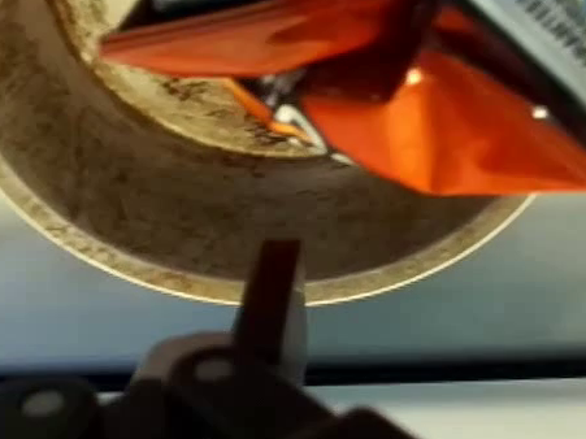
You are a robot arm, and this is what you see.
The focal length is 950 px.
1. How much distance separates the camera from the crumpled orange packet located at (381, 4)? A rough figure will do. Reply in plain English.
Its depth is about 18 centimeters.
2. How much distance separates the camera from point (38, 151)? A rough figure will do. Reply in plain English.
Its depth is about 28 centimeters.
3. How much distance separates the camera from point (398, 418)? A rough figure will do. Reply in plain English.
Its depth is about 34 centimeters.
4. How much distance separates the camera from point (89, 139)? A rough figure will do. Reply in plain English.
Its depth is about 30 centimeters.
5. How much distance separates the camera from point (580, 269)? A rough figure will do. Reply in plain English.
Its depth is about 43 centimeters.
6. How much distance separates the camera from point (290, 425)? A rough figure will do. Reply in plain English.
Its depth is about 10 centimeters.
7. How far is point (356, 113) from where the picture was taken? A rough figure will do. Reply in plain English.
The depth is 19 centimeters.
